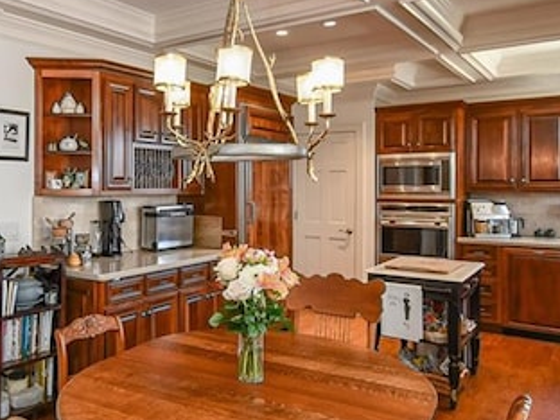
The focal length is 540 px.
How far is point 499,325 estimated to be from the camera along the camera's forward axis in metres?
5.79

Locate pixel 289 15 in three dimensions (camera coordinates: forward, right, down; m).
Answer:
(3.61, 0.05, -1.30)

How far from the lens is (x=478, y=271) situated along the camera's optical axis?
13.9 ft

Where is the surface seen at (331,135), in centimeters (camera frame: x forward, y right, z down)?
(656, 57, -89)

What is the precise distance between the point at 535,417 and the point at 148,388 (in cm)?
289

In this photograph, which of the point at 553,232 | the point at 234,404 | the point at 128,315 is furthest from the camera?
the point at 553,232

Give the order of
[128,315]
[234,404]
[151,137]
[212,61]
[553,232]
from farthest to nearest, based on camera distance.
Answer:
[553,232] → [212,61] → [151,137] → [128,315] → [234,404]

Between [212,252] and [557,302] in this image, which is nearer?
[212,252]

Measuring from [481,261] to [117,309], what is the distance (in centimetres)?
388

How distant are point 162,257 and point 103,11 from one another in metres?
1.85

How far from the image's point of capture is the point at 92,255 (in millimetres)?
3922

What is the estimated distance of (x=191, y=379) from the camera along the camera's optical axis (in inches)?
75.3

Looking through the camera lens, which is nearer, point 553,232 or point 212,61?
point 212,61

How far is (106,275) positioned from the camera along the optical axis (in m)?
3.22

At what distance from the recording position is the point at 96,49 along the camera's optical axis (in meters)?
3.95

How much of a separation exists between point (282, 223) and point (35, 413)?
3.49m

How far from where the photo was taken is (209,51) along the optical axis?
15.5 ft

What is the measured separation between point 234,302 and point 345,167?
15.6ft

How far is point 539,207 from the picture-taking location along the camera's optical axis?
619cm

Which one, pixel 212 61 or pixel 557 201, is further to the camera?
pixel 557 201

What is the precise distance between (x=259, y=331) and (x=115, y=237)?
250 centimetres

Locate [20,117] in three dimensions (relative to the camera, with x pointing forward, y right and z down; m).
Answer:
(3.42, -1.76, -0.63)

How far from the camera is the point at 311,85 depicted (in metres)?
2.26
